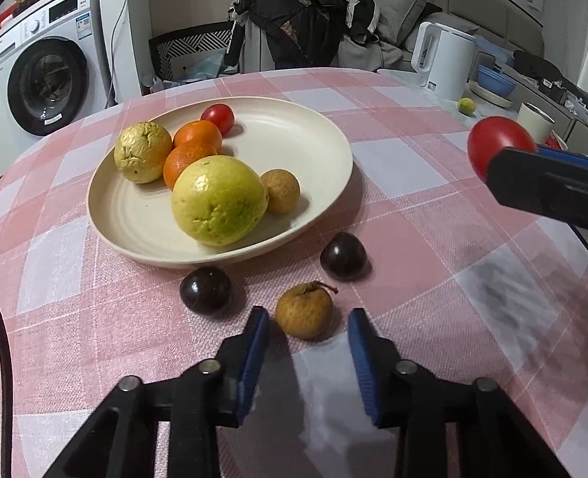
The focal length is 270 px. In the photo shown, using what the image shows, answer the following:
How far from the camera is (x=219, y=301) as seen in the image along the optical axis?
4.81 inches

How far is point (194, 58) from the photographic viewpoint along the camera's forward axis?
4.181 ft

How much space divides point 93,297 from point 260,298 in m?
0.107

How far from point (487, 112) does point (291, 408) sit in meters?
0.888

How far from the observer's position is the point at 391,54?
2.989 ft

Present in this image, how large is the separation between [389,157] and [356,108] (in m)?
0.106

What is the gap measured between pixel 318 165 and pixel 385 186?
0.053 metres

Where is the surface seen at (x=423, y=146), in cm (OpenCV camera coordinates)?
(13.1, -9.5, 24.6)

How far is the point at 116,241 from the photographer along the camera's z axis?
0.443ft

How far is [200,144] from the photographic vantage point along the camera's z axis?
0.167 metres

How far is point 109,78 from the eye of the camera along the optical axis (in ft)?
2.688

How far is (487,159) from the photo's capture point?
72 millimetres

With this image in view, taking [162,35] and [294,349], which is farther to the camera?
[162,35]

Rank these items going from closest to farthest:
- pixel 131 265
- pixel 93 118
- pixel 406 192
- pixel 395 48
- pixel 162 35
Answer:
pixel 131 265 → pixel 406 192 → pixel 93 118 → pixel 395 48 → pixel 162 35

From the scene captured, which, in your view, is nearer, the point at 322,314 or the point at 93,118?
the point at 322,314

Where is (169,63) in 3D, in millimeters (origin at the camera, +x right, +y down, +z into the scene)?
(-741, -1017, 1231)

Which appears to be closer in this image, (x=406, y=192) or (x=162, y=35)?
(x=406, y=192)

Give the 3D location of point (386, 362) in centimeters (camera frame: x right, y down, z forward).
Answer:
(3.0, 4.0, 7.8)

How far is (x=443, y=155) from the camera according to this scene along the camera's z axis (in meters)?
0.238

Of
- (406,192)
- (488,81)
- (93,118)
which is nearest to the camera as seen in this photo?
(406,192)

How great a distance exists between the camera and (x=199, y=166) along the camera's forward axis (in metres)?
0.128

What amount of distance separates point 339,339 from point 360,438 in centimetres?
5.0

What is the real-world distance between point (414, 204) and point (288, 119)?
13.5cm
